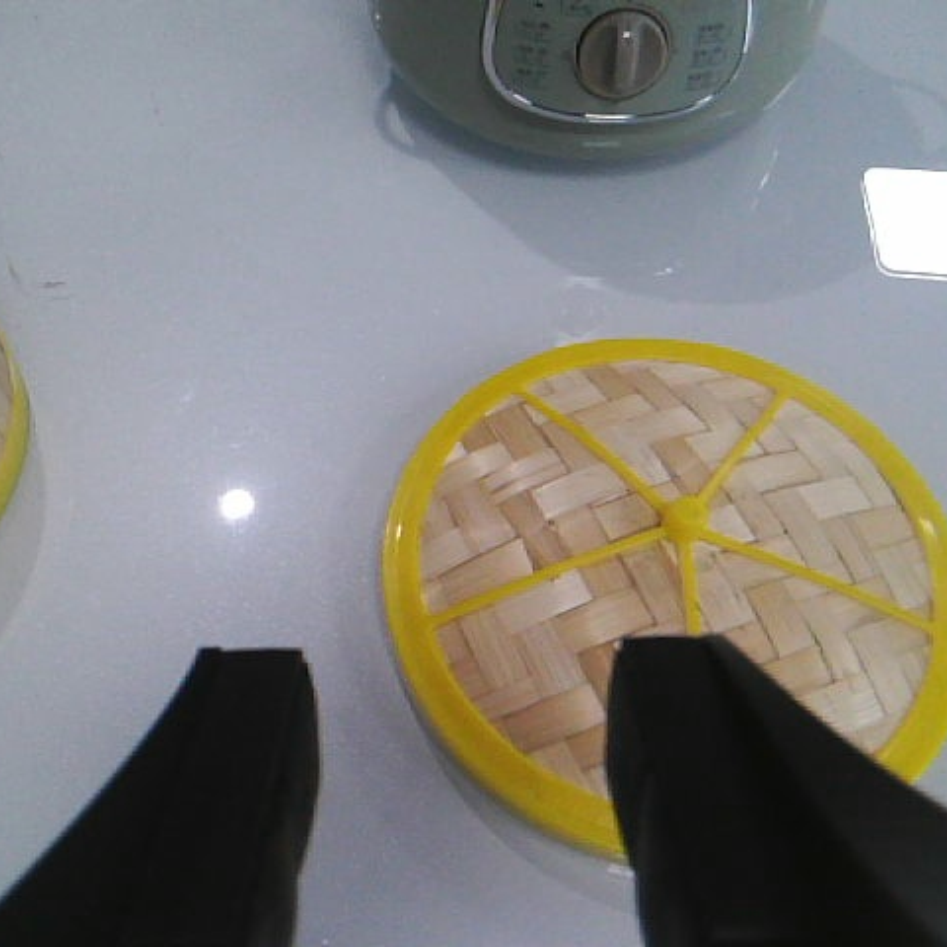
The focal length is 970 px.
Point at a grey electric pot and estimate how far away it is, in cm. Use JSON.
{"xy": [616, 60], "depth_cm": 43.4}
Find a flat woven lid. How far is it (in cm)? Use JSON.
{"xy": [673, 571], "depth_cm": 34.8}
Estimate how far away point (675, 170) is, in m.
0.521
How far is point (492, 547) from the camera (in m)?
0.363
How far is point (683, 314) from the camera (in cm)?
46.7
